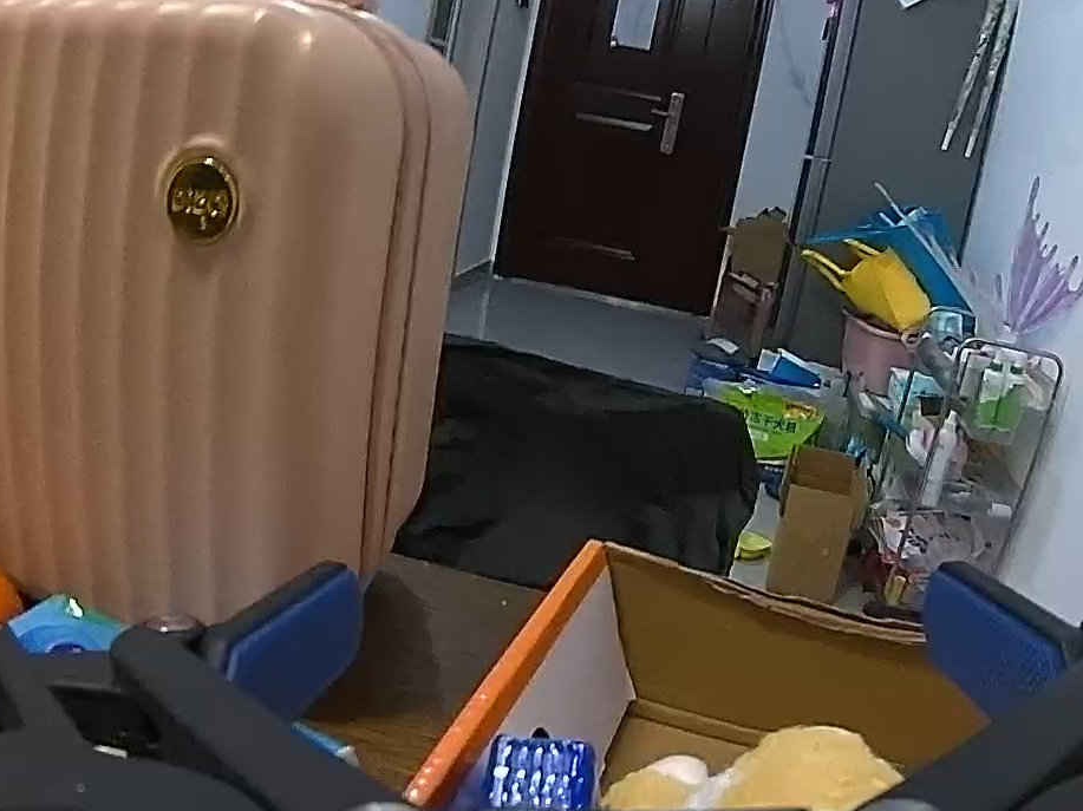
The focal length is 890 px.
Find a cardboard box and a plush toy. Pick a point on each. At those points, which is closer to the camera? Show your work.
Cardboard box: at (823, 499), depth ≈ 191.5 cm
Plush toy: at (823, 771), depth ≈ 17.7 cm
Compare the depths: 17.7 < 191.5
Answer: plush toy
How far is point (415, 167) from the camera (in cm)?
28.0
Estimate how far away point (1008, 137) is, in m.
2.430
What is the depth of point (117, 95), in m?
0.221
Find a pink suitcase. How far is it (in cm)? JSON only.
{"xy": [121, 239], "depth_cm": 23.2}
